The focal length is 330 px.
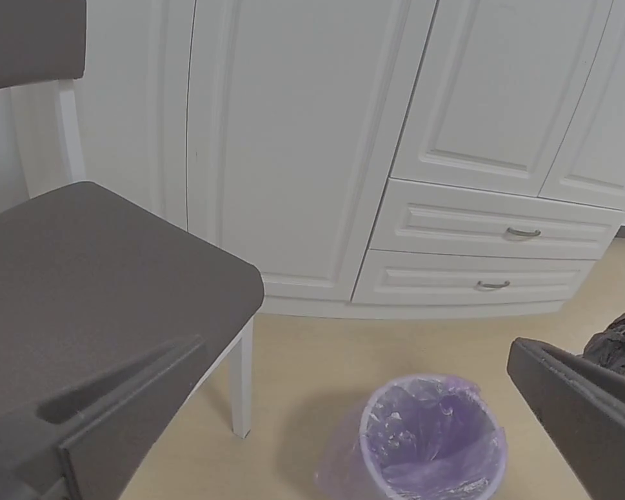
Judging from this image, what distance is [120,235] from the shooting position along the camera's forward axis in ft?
1.315

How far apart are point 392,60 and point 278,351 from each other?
2.283 feet

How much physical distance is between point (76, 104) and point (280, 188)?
435 millimetres

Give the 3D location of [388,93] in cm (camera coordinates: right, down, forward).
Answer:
(13.3, -27.5, 54.0)

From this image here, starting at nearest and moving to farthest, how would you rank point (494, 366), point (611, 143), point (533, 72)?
point (533, 72), point (611, 143), point (494, 366)

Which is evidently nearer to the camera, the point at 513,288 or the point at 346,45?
the point at 346,45

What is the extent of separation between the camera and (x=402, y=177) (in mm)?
648

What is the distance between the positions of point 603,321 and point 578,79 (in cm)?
98.2

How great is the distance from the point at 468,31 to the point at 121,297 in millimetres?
651

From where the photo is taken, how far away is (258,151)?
0.606 meters

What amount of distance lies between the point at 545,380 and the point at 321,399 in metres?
0.740

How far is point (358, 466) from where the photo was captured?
1.411 feet

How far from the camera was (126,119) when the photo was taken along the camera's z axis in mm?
555

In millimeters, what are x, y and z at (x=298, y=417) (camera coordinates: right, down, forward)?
(-34, 359, 703)

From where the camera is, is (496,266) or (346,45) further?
(496,266)

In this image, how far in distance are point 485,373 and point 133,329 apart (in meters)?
0.857

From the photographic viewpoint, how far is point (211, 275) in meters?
0.383

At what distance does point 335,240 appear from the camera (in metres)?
0.748

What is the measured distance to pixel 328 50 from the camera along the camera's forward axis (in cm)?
49.0

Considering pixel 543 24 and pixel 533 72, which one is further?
pixel 533 72

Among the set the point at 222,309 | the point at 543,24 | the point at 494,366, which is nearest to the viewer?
the point at 222,309

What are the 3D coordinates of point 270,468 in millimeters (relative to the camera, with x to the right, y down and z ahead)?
(-87, 424, 610)

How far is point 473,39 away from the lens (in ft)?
1.548
